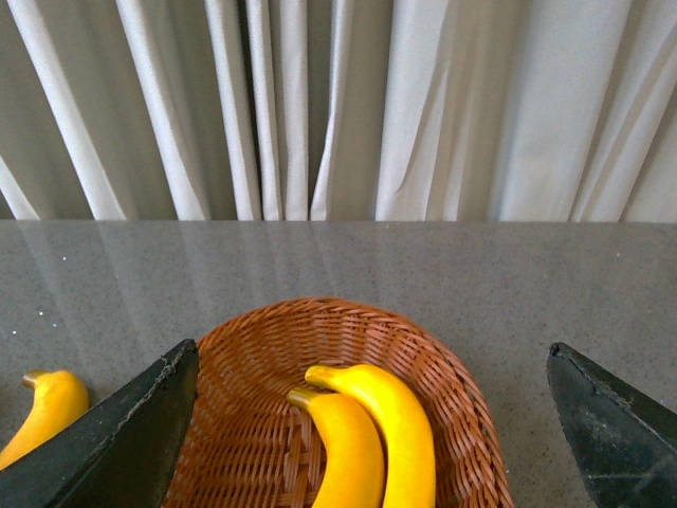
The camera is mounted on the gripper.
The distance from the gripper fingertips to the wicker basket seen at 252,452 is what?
26.1 cm
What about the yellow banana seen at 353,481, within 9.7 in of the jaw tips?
yes
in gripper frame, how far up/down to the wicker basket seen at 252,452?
21.6 cm down
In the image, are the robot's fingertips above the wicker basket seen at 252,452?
yes
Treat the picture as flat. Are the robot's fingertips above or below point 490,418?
above
